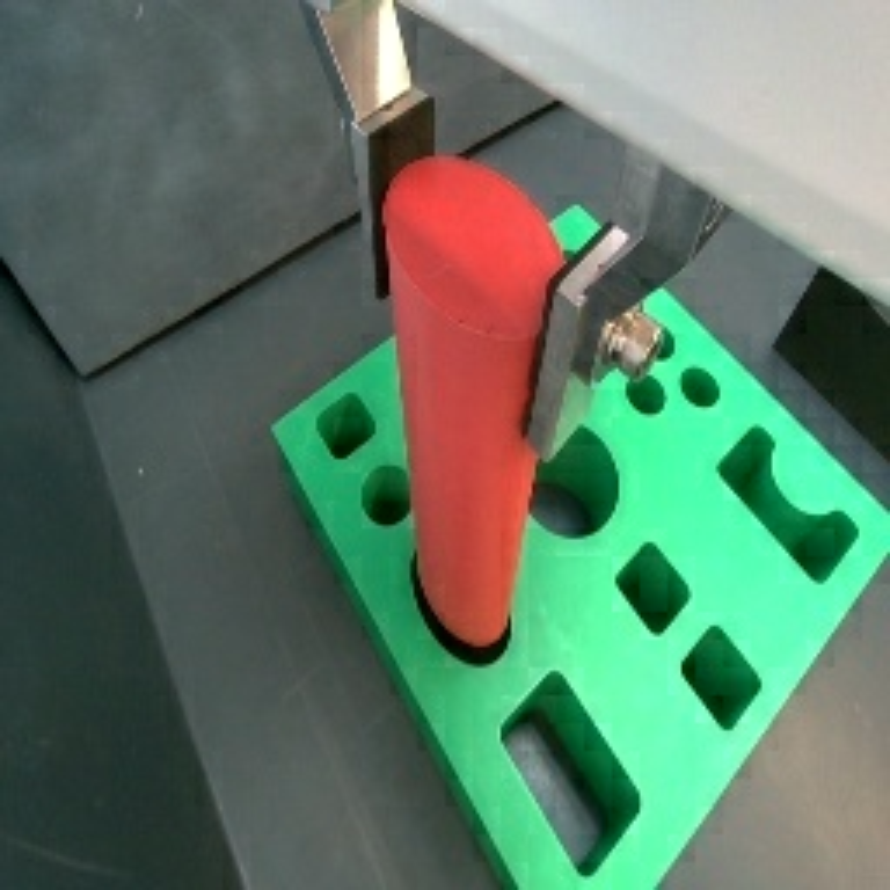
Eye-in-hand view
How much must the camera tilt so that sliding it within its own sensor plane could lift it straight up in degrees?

56°.

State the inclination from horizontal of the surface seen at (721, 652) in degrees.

89°.

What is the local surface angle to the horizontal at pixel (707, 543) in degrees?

1°.

